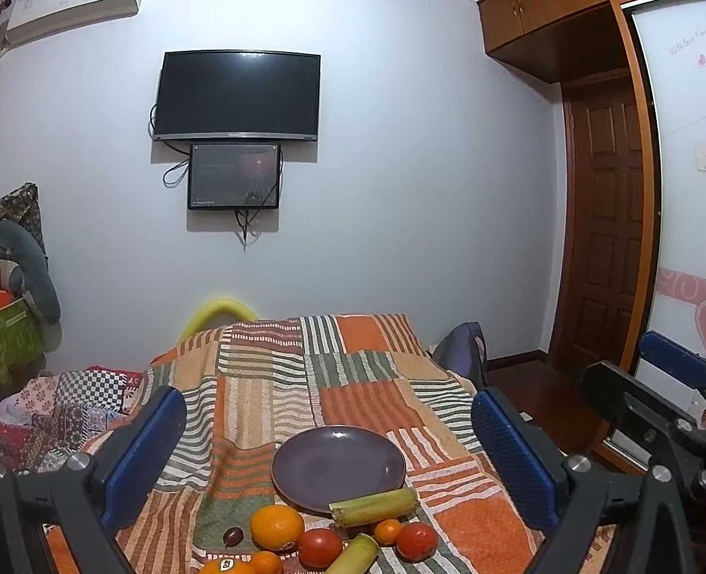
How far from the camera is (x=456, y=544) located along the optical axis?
0.299 metres

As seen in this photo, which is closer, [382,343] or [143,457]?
[143,457]

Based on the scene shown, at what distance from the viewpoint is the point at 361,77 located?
4.846ft

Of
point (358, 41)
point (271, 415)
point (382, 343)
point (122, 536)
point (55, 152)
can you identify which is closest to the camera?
point (122, 536)

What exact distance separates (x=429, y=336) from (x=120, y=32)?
2333mm

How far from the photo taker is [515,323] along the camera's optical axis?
2.109 metres

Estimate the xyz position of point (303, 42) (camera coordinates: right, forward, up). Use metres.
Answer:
(-0.218, 1.349, 1.192)

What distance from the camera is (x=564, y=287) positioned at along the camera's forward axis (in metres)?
2.035

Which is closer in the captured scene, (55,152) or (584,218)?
(55,152)

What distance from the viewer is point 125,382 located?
80.4cm

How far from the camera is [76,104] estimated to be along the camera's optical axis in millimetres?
1042

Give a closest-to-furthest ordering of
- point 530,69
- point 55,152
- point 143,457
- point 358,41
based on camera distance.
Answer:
point 143,457, point 55,152, point 358,41, point 530,69

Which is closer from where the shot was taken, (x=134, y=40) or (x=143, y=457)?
(x=143, y=457)

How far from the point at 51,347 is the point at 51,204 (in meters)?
0.714

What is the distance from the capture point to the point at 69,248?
1.178 m

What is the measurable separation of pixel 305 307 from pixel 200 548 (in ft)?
4.444

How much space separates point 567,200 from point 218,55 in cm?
223.2

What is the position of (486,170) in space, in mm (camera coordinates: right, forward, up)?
(781, 1802, 668)

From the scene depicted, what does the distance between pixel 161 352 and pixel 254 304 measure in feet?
1.692

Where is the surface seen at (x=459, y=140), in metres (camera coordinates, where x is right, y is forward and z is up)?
(0.600, 1.713, 0.805)

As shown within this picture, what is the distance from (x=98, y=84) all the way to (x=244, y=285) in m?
1.256

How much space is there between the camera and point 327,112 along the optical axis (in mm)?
1464

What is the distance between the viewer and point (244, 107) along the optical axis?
1.280 metres
